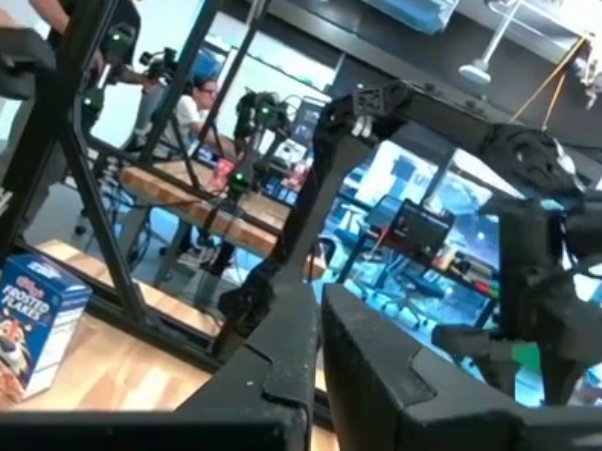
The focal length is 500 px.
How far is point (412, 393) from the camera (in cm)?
6.2
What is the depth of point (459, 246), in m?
3.92
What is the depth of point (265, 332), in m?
0.08
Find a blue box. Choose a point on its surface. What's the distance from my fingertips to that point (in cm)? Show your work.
Where the fingertips would meet: pixel (329, 308), depth ≈ 10.9 cm
Blue box: pixel (29, 325), depth ≈ 46.2 cm
Forward = object depth - fingertip depth = 46.2 - 10.9 = 35.3 cm
Right of the fingertips ≈ -24.6 cm
Down from the fingertips ≈ 7.7 cm
Distance = √(forward² + right² + down²) = √(35.3² + (-24.6)² + 7.7²) = 43.7 cm
